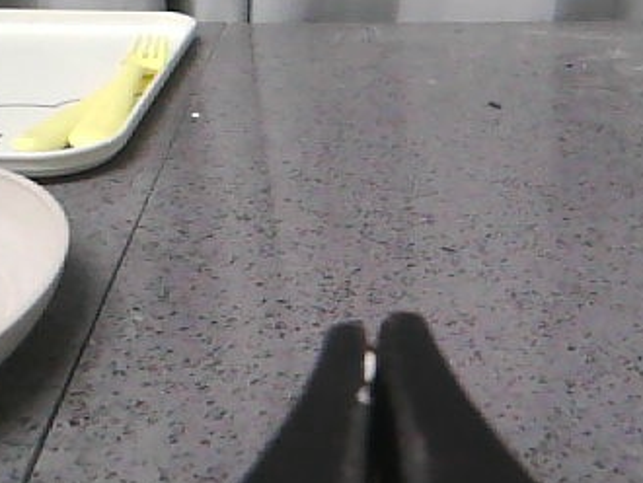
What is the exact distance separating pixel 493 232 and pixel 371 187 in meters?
0.066

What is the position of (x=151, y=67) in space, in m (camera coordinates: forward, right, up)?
(0.549, -0.098, 0.100)

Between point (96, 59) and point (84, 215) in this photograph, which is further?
point (96, 59)

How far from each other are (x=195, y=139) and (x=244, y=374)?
0.206m

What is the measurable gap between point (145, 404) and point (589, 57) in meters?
0.425

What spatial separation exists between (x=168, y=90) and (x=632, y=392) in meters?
0.344

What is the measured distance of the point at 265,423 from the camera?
282 mm

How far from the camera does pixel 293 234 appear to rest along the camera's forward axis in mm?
387

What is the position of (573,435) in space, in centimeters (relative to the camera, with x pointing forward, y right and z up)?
(27.5, 7.1, -5.4)

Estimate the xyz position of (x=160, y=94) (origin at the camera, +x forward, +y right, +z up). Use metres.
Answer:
(0.545, -0.091, 0.084)

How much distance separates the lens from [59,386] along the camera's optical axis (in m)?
0.301

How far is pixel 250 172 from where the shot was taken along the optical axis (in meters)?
0.444

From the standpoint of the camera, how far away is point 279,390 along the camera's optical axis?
295mm

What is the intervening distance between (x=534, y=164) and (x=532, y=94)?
0.106 meters

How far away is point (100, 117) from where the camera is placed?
475 mm

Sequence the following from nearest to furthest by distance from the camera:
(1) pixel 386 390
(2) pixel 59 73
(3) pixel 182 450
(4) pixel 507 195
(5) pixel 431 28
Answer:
(1) pixel 386 390, (3) pixel 182 450, (4) pixel 507 195, (2) pixel 59 73, (5) pixel 431 28

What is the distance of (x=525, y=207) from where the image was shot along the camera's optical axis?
0.406 m

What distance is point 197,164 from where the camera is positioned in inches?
17.88

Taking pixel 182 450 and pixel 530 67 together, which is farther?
pixel 530 67

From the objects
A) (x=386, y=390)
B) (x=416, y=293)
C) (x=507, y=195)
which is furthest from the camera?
(x=507, y=195)

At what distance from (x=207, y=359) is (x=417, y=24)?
440 millimetres

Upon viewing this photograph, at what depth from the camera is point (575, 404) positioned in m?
0.287

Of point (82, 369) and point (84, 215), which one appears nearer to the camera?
point (82, 369)
